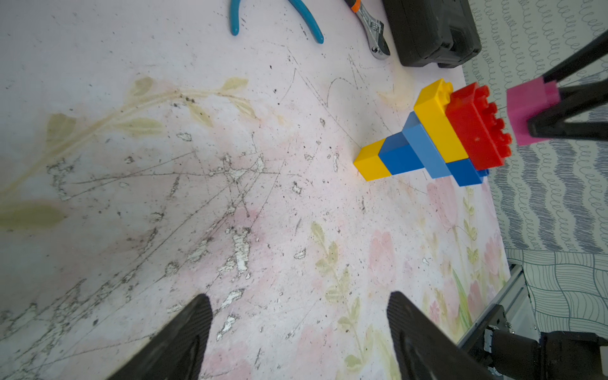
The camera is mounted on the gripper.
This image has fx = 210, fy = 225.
(1) Which horizontal and vertical shift centers the end effector on the pink brick at pixel (x=529, y=111) (centimetres)?
Solution: Right: 15.9 cm, up: 6.4 cm.
(2) How far should the end effector advance along its axis to be level with the pink brick at pixel (x=529, y=111) (centimetres)?
Solution: Around 9.0 cm.
